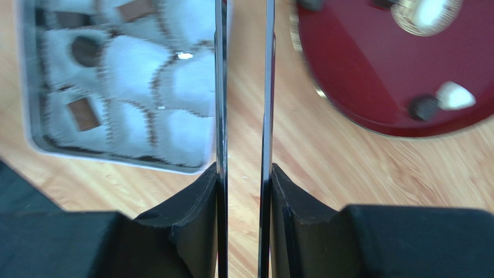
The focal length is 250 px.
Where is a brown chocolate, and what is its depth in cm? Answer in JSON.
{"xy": [81, 109], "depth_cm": 27.3}
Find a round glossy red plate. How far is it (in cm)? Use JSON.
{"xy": [379, 65], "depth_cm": 28.3}
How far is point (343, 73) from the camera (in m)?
0.284
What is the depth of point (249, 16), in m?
0.271
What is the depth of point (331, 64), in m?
0.282
